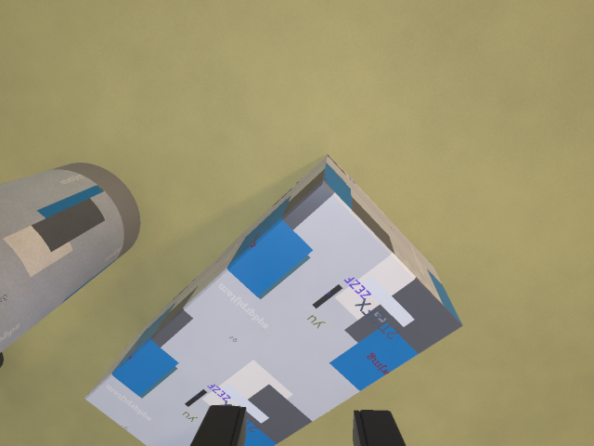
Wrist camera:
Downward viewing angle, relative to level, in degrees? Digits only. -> 68
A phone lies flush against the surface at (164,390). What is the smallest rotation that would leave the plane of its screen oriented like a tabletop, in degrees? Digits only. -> 0
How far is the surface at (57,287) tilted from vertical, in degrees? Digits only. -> 0
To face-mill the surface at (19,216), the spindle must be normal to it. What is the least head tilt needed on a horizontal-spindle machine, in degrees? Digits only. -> 0
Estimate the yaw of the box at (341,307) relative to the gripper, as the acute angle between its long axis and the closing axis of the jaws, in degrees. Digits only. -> 45
